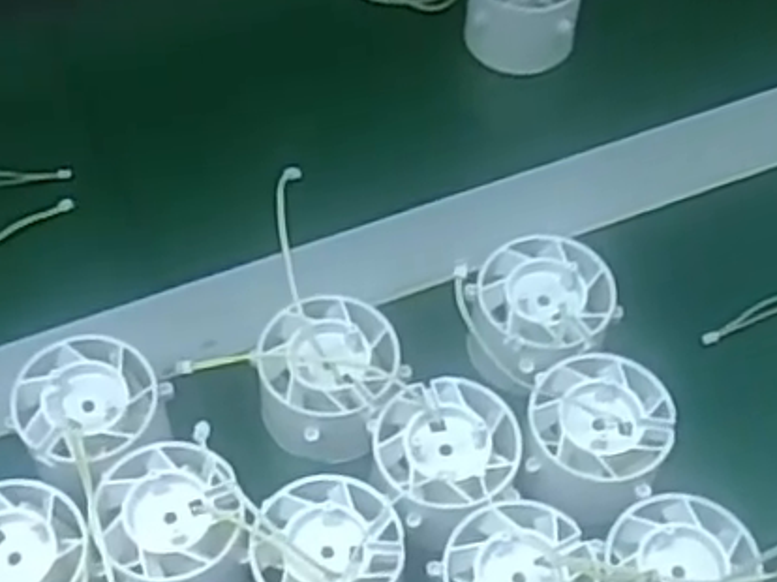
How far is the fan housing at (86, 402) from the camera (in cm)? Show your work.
Edge pixels: (21, 442), (151, 364)
True size ≈ 5.3 cm
Size in pixels = √((151 - 21)² + (442 - 364)²) = 152 px
Focal length ≈ 1130 px
Distance from the camera = focal length × true size / size in pixels = 1130 × 5.3 / 152 = 39.4 cm
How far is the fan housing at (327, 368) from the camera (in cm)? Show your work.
Edge pixels: (327, 294), (327, 464)
True size ≈ 6.1 cm
Size in pixels = 464 - 294 = 170 px
Distance from the camera = focal length × true size / size in pixels = 1130 × 6.1 / 170 = 40.5 cm
